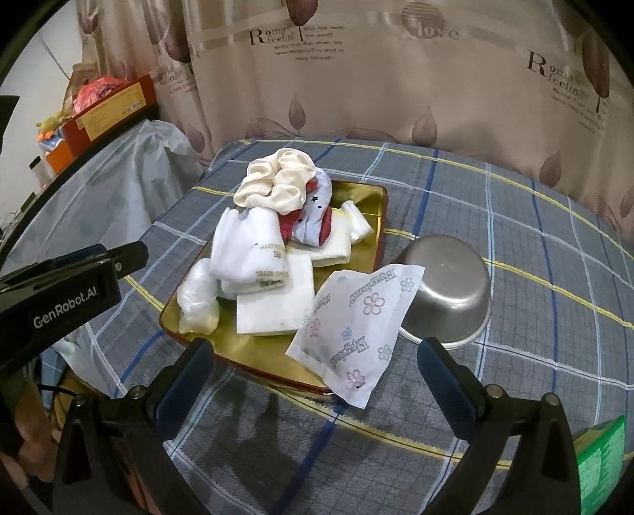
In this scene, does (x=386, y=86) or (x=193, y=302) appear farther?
(x=386, y=86)

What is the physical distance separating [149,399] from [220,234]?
0.165 meters

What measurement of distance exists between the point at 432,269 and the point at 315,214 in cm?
12.2

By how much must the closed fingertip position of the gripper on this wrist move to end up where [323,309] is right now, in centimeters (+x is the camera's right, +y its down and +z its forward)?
(0.4, -0.8, 4.3)

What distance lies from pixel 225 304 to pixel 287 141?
423 millimetres

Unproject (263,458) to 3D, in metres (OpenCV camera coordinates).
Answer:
(-0.041, 0.149, 0.147)

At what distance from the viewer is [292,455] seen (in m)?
0.148

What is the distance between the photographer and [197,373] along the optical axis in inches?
3.19

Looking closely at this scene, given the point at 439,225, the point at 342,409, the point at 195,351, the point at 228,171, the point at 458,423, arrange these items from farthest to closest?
the point at 228,171 → the point at 439,225 → the point at 342,409 → the point at 195,351 → the point at 458,423

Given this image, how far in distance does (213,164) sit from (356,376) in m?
0.588

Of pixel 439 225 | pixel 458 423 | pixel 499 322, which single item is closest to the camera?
pixel 458 423

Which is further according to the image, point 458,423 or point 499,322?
point 499,322

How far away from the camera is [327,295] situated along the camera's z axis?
17.9 centimetres

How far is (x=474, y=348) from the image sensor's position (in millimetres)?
183

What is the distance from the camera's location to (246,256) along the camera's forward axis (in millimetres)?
195

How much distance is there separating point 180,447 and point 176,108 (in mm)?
674

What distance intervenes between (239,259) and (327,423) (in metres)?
0.150

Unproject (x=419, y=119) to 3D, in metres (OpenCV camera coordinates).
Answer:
(0.195, -0.282, 0.367)

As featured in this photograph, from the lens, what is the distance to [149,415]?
0.052 m

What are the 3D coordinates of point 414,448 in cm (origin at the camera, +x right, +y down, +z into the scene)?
(7.6, 13.9, 14.0)

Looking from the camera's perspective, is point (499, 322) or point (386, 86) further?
point (386, 86)

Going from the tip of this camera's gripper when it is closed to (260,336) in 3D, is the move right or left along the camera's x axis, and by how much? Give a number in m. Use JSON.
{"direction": "left", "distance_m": 0.053}

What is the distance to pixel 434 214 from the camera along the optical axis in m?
0.297

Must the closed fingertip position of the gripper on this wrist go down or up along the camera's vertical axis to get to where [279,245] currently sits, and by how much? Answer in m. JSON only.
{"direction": "up", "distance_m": 0.056}

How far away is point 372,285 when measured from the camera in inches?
5.60

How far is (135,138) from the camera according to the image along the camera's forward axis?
1.800ft

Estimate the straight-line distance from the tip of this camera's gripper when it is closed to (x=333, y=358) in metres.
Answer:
0.025
